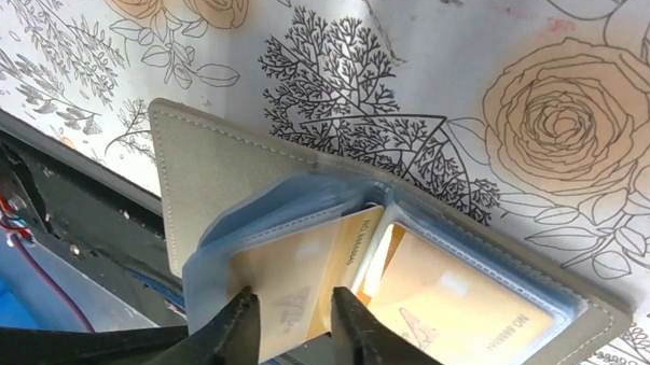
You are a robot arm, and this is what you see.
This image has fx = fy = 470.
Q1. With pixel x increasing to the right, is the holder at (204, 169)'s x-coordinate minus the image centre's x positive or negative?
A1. negative

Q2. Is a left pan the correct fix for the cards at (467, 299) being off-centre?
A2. no

